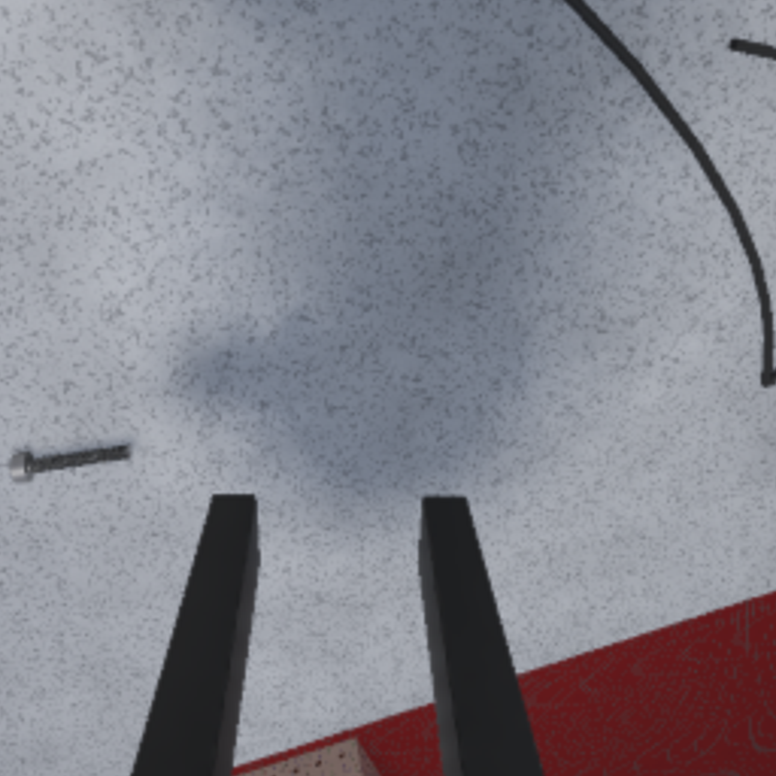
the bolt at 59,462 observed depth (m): 0.222
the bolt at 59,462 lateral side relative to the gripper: left
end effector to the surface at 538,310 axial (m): 0.101
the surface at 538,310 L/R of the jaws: right
